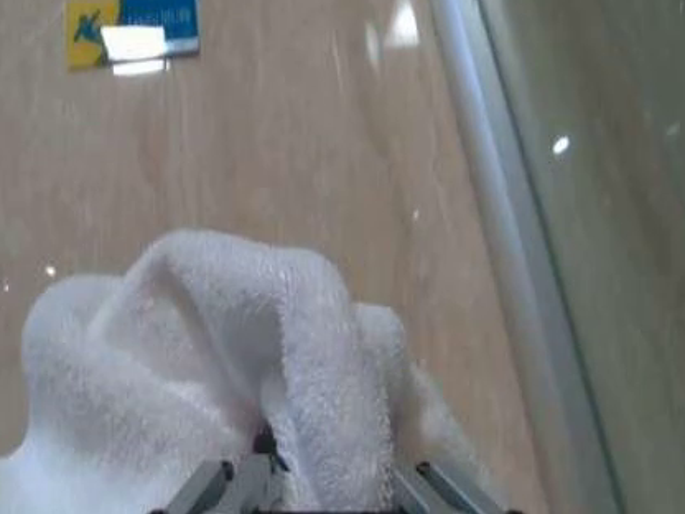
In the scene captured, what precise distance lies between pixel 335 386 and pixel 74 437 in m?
0.103

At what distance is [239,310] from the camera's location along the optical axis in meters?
0.179

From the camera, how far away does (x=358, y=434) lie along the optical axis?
160 millimetres

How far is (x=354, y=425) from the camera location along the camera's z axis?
0.160m

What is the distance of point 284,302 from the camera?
173 millimetres

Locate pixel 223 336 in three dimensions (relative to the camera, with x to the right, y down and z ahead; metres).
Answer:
(-0.042, 0.021, 0.183)

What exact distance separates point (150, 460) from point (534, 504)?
231 mm

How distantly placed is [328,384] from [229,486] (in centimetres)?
3.8

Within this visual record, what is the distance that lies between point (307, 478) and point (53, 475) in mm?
104

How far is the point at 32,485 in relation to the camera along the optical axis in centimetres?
19.0

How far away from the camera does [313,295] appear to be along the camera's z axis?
172mm

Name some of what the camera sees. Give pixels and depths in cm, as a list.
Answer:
- towel (153, 415): 18.4 cm

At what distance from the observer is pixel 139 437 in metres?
0.183

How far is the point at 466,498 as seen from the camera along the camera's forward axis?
145 mm

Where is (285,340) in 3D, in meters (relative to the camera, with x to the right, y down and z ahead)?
(-0.019, 0.020, 0.171)
